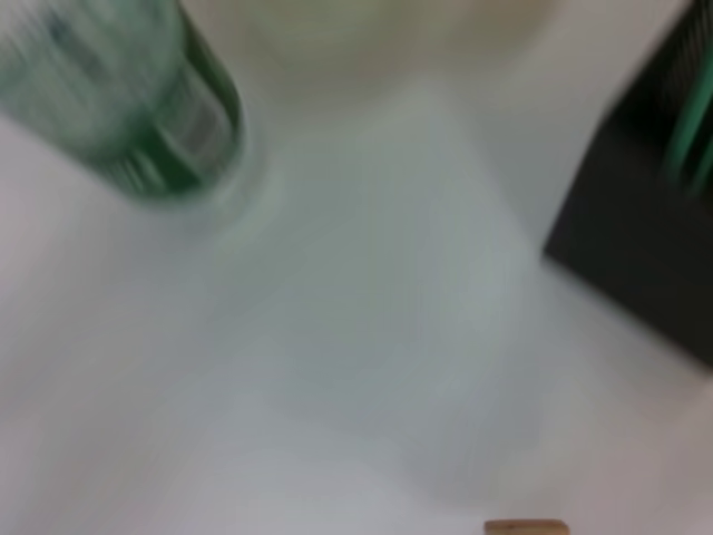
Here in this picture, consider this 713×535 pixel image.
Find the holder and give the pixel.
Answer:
[646,256]

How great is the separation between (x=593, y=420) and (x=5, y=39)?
20.4 cm

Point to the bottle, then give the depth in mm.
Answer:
(146, 106), 188 mm

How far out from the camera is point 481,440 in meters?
0.235

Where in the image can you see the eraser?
[526, 526]

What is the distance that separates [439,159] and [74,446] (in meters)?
0.174

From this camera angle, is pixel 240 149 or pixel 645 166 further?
pixel 240 149

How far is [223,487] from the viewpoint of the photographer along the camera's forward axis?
0.804 feet

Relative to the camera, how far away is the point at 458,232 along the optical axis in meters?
0.247

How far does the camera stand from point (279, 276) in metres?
0.254

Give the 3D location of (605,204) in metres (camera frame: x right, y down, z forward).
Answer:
(0.061, -0.016, 0.172)

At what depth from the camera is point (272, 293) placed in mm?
254

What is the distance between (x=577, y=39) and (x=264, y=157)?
0.125m

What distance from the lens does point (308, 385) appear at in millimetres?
246

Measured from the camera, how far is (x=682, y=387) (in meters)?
0.228

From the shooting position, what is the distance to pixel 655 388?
0.229 metres

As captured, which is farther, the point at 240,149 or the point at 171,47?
the point at 240,149

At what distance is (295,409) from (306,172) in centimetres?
8.9

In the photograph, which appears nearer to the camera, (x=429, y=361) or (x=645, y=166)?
(x=645, y=166)

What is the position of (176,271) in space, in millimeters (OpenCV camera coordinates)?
(-72, 1, 260)
